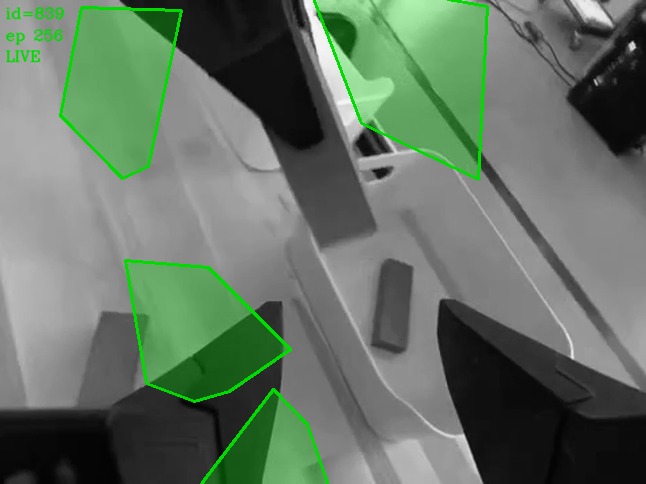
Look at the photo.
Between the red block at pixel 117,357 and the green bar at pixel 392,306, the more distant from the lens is the green bar.
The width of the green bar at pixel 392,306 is 3.0 centimetres.
